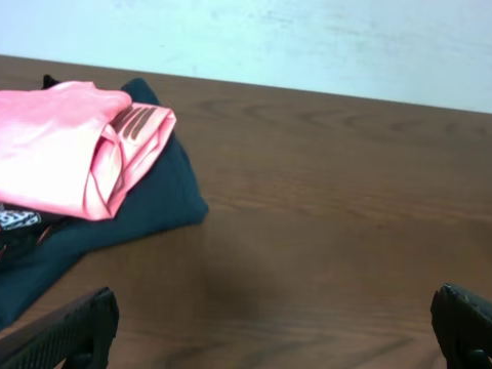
[request] Is the pink cloth at pixel (53, 148) less than 500 millimeters from the gripper's fingertips?
[reply] Yes
